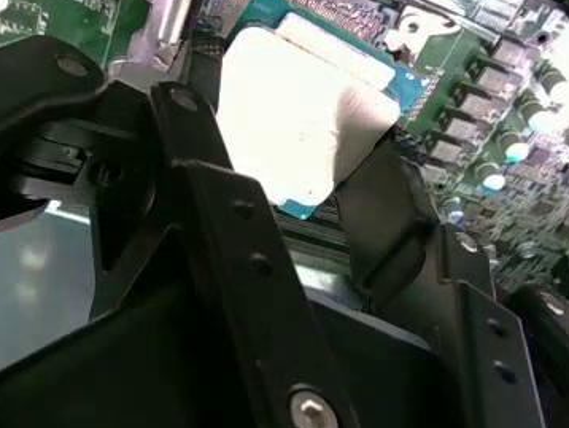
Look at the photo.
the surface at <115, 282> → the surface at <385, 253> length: 2 in
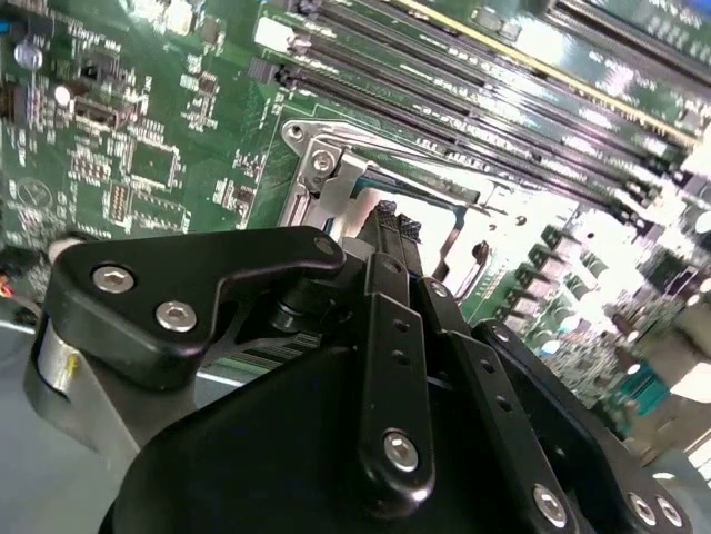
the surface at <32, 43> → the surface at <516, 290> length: 8 in
